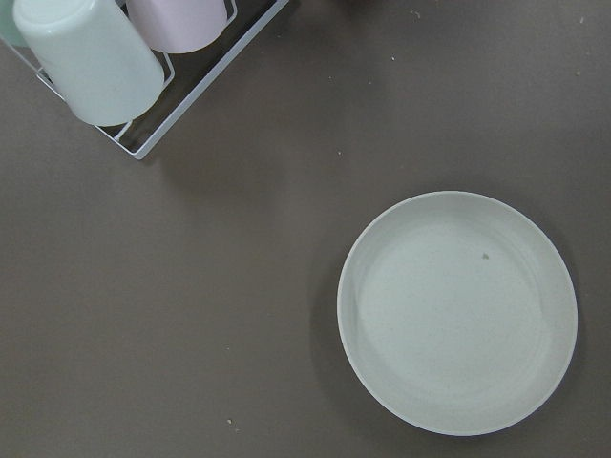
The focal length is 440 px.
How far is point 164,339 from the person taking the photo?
387 mm

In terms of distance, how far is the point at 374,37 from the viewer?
439 mm

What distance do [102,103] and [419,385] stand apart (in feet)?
1.09

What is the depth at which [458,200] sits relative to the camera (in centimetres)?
39.3

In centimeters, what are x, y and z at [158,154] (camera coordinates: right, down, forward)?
(-13.9, -7.3, 41.7)

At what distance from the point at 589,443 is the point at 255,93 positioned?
0.43 m

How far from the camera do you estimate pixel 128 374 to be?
15.02 inches

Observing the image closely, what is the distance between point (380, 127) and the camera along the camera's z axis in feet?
1.39

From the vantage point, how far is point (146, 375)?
38.1cm

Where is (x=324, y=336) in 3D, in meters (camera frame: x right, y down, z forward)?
(0.016, 0.091, 0.387)

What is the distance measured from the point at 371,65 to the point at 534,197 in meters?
0.20

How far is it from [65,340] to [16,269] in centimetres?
8.0

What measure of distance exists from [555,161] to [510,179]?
4.7 cm

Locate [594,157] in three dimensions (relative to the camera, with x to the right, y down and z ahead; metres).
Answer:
(0.271, -0.069, 0.416)

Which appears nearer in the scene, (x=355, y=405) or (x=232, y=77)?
(x=355, y=405)

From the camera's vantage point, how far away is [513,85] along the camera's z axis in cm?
42.9

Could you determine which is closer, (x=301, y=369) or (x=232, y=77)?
(x=301, y=369)

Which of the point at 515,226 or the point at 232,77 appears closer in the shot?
the point at 515,226

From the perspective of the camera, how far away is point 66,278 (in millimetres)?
396

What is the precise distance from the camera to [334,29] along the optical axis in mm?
441

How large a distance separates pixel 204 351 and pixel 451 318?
21.6cm
